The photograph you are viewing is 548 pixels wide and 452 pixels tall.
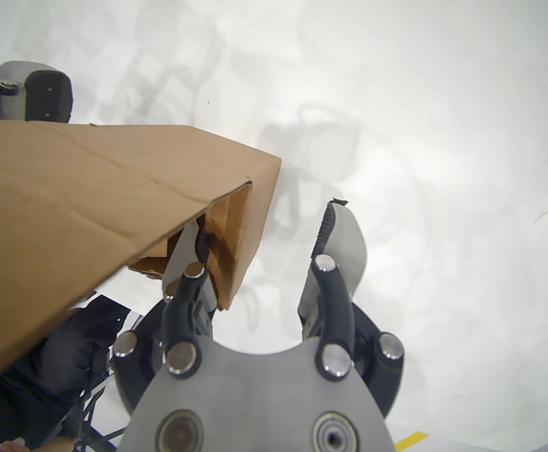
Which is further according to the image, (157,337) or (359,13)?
(359,13)

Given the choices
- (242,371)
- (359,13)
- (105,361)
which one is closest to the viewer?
(242,371)

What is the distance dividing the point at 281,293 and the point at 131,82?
0.744 ft

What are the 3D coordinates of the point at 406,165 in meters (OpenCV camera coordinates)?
(0.101, -0.038, 0.135)

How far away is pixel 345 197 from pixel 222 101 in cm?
11.5

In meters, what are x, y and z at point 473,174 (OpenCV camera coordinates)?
(0.145, -0.031, 0.126)

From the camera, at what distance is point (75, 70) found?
164 mm

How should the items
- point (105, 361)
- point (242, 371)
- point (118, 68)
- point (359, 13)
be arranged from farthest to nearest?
point (105, 361) → point (118, 68) → point (359, 13) → point (242, 371)

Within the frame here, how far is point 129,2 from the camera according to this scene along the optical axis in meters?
0.13

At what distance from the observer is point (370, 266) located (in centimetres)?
17.1

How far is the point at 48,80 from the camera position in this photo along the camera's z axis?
0.378 ft

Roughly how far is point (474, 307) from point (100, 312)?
34.77 inches

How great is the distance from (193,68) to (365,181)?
0.487ft

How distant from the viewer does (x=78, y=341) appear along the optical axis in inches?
22.06

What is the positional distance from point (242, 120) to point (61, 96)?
0.12 m

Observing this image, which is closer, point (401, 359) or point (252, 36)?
point (401, 359)

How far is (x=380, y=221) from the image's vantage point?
0.15 meters

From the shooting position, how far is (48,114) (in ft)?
0.42

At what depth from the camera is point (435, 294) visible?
16.6 cm

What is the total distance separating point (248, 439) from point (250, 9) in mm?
200

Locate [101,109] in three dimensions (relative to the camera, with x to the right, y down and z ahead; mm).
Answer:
(-139, -96, 172)

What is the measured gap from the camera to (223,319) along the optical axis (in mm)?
243

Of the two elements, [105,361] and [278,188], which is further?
[105,361]
